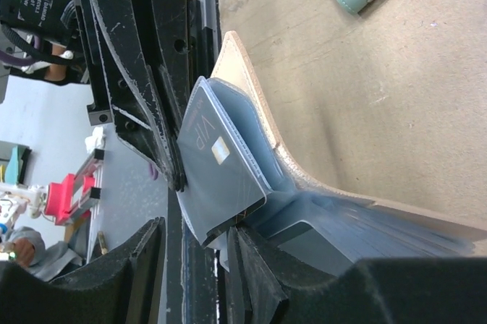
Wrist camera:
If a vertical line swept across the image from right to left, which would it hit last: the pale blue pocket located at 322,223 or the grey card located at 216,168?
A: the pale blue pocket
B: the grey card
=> B
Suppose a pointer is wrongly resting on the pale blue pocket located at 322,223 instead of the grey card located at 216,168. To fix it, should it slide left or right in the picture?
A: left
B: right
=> A
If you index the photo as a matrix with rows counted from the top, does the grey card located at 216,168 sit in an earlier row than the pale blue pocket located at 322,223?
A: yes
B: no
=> A
